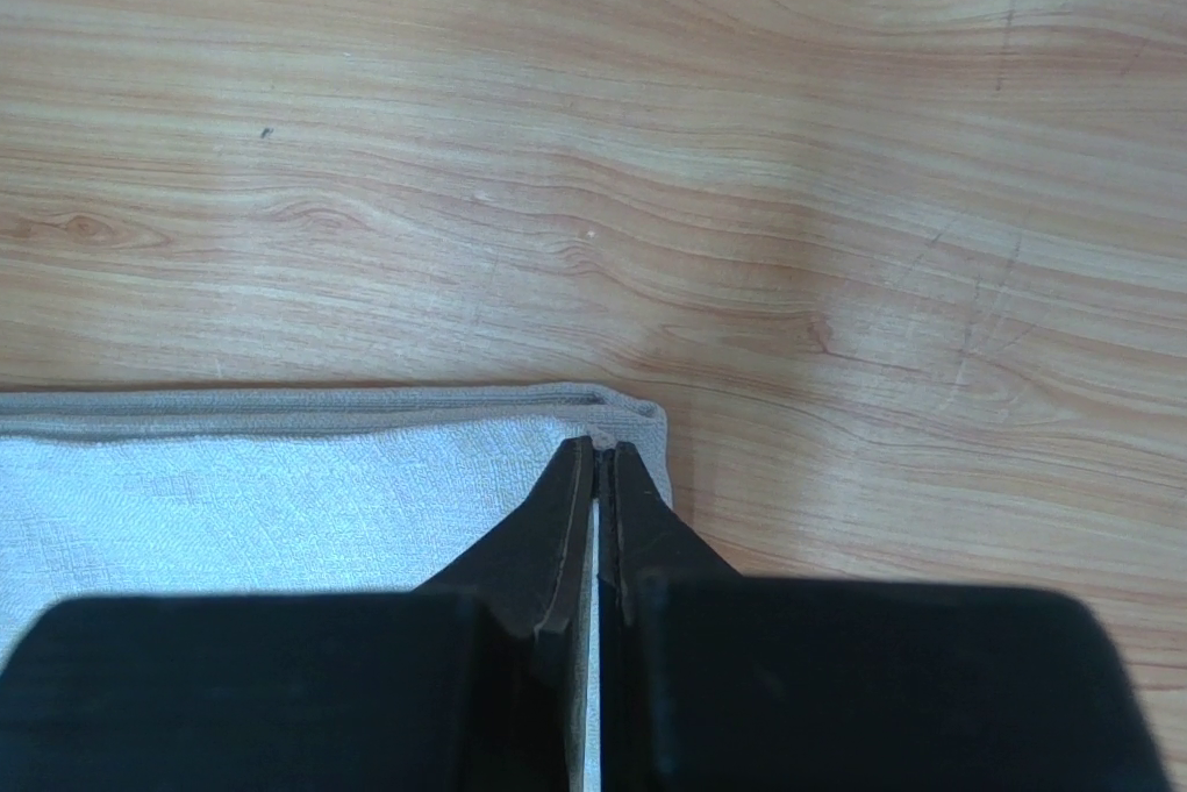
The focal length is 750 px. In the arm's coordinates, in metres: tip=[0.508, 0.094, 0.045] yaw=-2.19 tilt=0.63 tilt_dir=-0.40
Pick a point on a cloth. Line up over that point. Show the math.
Cloth: pixel (156, 491)
Going straight down, the gripper lands at: (605, 424)
Offset right in the image ≈ -0.120 m
Offset up in the image ≈ -0.025 m
Image right, in the arm's axes = (cos(yaw), sin(yaw)) = (cos(-2.19), sin(-2.19)) = (-0.580, -0.814)
Image up, in the arm's axes = (-sin(yaw), cos(yaw)) = (0.814, -0.580)
Move = offset right × image right + offset up × image up = -0.120 × (-0.580, -0.814) + (-0.025) × (0.814, -0.580) = (0.049, 0.112) m
Goal = tip + move = (0.508, 0.094) + (0.049, 0.112) = (0.557, 0.206) m
Length of the move = √(0.049² + 0.112²) = 0.122 m
Lined up before the move (within 0.02 m)? 0.122 ≥ 0.02, so no
